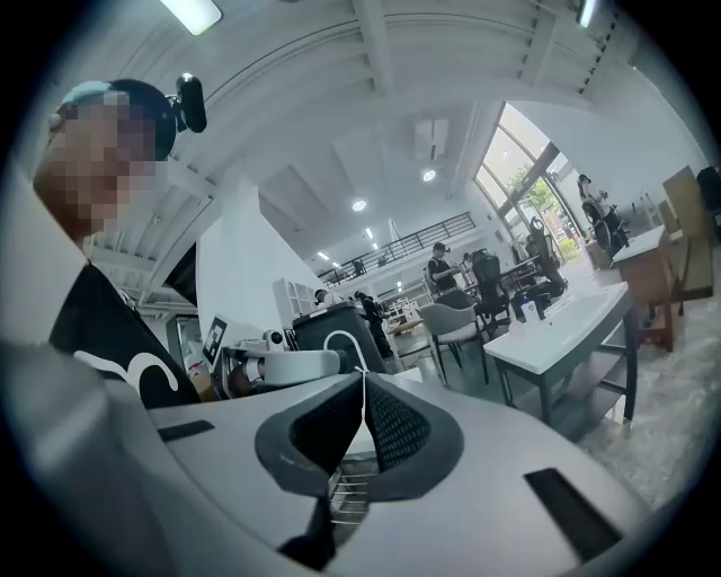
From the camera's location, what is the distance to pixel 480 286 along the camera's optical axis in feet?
6.236

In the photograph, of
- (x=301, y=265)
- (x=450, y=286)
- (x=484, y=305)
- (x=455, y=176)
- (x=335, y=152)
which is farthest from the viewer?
(x=455, y=176)

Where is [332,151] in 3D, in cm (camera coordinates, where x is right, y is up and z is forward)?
(-96.8, 427.7, 447.2)

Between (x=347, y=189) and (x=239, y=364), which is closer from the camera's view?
(x=239, y=364)

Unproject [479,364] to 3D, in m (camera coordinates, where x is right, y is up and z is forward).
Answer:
(1.195, -0.799, 1.468)

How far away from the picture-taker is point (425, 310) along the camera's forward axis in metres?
1.338

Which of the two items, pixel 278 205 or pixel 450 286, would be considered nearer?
pixel 450 286

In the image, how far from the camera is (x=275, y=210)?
5549 millimetres

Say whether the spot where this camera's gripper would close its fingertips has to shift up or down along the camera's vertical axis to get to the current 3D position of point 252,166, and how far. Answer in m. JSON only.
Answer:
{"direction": "up", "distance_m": 1.179}

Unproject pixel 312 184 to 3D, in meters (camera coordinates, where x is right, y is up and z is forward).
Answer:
(-1.812, 3.663, 5.363)

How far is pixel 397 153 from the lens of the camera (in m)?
4.896

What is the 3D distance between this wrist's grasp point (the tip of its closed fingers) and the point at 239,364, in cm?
14.5

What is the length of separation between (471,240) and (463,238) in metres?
0.336

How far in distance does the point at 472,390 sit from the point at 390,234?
6716 mm

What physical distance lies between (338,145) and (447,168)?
13.880ft

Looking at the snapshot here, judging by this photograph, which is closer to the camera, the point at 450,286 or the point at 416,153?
the point at 450,286

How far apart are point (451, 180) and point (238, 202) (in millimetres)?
7466

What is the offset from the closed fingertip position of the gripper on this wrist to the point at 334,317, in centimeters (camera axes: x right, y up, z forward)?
(-21.4, -17.1, 114.1)

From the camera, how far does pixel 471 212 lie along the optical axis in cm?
604.2

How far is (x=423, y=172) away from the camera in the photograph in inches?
221.25

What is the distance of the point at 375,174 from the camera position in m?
5.603

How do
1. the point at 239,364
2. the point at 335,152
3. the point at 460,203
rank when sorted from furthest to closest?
the point at 460,203 → the point at 335,152 → the point at 239,364

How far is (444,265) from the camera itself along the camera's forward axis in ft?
7.997

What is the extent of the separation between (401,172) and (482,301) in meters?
5.819

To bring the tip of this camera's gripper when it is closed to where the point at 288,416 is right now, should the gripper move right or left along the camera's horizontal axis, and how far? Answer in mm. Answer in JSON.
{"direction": "left", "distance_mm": 25}

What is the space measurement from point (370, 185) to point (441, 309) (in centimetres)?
626.5

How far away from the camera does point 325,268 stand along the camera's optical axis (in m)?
7.178
